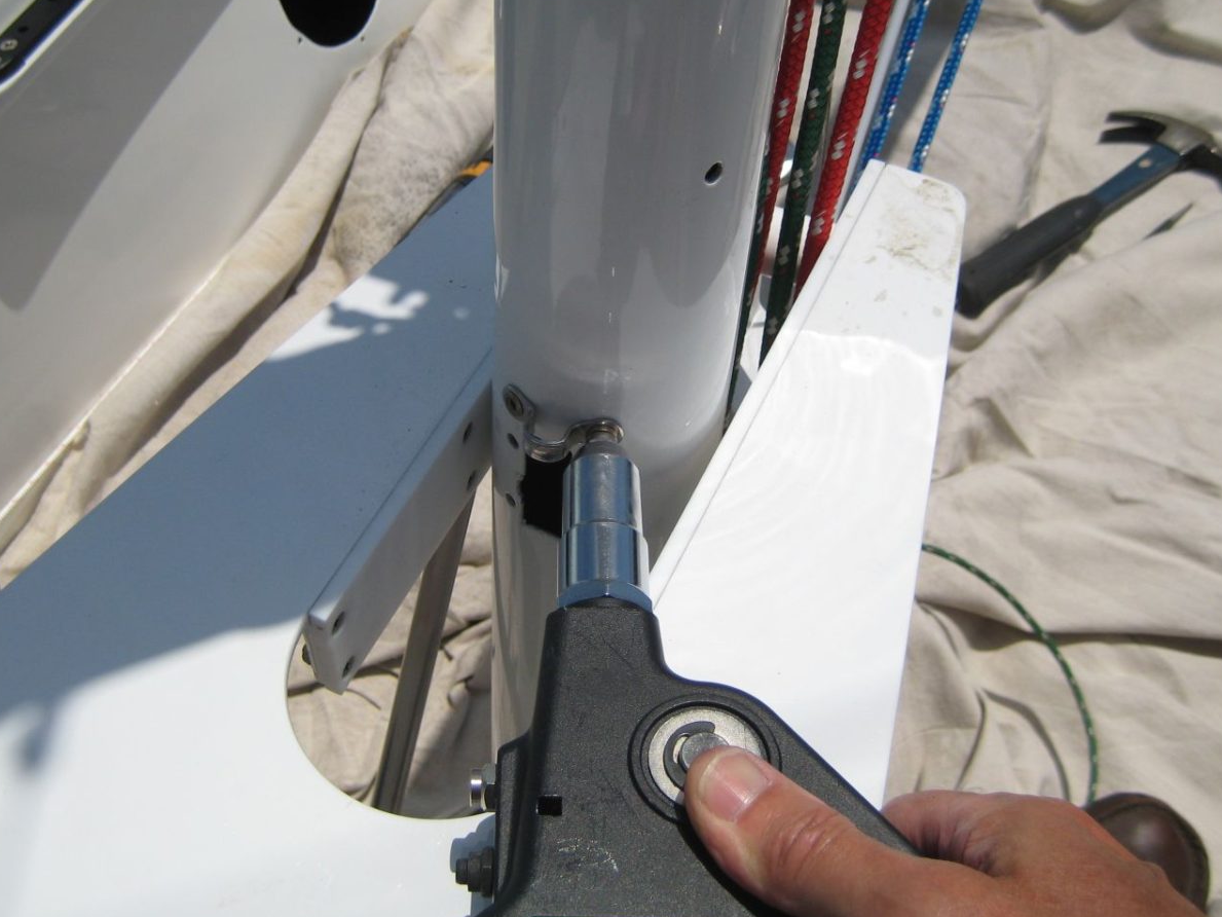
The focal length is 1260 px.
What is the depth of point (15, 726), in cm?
49.8
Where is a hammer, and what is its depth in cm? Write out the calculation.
Position in the image: (1099, 204)
Edges: (957, 293), (1209, 133)
Size in pixels = sqrt((1209 - 957)^2 + (293 - 133)^2) = 299 px
True size: about 27.2 cm
Distance from the camera = focal length * true size / size in pixels = 1260 * 27.2 / 299 = 114.6 cm
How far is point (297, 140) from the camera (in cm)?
109.2
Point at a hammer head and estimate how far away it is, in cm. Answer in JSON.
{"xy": [1184, 146], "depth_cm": 119.3}
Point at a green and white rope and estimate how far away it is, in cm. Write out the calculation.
Position in the image: (1045, 642)
Edges: (933, 544), (1099, 778)
Size in pixels = sqrt((1099 - 933)^2 + (778 - 544)^2) = 287 px
True size: about 20.6 cm
Distance from the camera = focal length * true size / size in pixels = 1260 * 20.6 / 287 = 90.4 cm
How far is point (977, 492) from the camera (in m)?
0.98
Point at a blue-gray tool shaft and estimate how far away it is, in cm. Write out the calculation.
Position in the image: (603, 529)
Edges: (598, 443), (605, 596)
Size in pixels = sqrt((605 - 598)^2 + (596 - 443)^2) = 153 px
True size: about 5.9 cm
Distance from the camera = focal length * true size / size in pixels = 1260 * 5.9 / 153 = 48.6 cm
